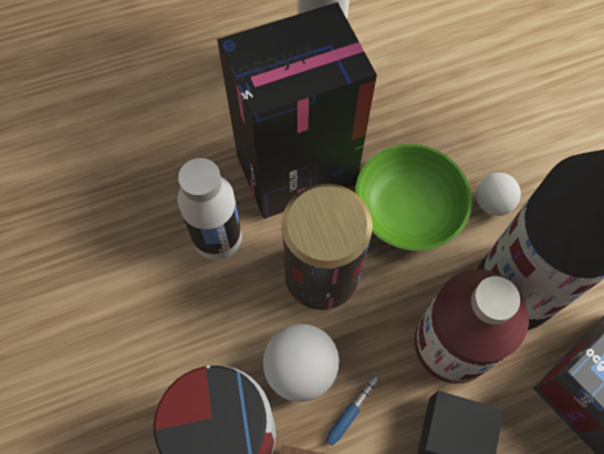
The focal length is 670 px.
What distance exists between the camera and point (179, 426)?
44.2 centimetres

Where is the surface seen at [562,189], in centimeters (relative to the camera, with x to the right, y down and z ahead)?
(16.1, -2.3, 40.8)

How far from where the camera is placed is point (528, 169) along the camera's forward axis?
2.100 ft

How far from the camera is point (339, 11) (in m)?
0.485

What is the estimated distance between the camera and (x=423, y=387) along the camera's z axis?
0.564 meters

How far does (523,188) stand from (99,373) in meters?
0.413

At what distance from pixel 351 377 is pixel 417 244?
0.423 ft

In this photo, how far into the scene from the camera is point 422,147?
2.040 ft

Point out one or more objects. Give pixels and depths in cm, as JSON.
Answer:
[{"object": "bottle", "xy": [209, 209], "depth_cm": 51.5}, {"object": "can", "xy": [324, 245], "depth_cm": 48.0}, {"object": "box", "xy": [298, 103], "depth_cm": 46.0}]

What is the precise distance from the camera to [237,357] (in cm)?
57.3

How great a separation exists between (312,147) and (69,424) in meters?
0.291

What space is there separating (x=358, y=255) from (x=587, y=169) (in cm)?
16.7

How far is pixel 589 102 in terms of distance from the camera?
669mm

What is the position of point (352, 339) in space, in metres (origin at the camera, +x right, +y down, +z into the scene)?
(0.043, 0.095, 0.579)

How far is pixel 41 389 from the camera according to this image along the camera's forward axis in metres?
0.564
